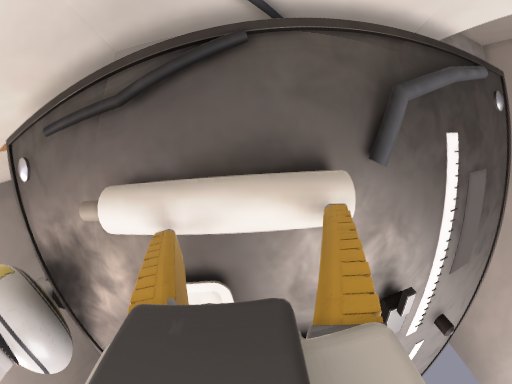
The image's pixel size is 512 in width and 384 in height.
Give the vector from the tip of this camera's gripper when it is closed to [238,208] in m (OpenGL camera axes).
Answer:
(-0.010, 0.020, -0.010)

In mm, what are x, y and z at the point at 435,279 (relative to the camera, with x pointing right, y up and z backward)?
(358, -175, -277)

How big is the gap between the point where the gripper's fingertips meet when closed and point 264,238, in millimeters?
82

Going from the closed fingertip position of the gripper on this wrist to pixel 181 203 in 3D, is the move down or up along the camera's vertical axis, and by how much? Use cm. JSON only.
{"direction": "up", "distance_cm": 2.3}

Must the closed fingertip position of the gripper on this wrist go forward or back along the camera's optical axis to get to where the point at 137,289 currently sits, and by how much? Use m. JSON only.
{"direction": "back", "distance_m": 0.083}

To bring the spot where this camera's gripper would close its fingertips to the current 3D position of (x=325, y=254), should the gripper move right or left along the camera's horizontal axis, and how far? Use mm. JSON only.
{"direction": "right", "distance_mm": 39}

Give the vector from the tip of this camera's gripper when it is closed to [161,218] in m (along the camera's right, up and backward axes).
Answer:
(-0.082, 0.009, -0.011)

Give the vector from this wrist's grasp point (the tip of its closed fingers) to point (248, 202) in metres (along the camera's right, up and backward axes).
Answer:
(-0.002, 0.025, -0.010)

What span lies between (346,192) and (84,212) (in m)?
0.291

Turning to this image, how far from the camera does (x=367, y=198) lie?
23.4 centimetres

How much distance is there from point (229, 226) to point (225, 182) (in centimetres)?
4.0

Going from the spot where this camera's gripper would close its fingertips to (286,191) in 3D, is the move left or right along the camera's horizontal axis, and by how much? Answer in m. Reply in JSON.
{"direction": "right", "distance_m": 0.031}

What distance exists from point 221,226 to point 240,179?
0.046 meters

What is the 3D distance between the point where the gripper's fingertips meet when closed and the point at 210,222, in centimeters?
3.8

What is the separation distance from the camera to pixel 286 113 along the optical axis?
20.9cm

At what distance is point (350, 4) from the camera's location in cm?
23.6

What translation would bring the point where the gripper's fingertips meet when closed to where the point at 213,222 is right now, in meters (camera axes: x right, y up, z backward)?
(-0.033, 0.007, -0.013)

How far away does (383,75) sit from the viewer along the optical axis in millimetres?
196

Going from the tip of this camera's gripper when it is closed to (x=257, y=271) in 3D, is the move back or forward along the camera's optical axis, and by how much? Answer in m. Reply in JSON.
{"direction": "forward", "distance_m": 0.089}

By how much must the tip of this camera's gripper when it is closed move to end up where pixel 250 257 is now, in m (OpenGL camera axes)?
(-0.002, -0.048, -0.084)
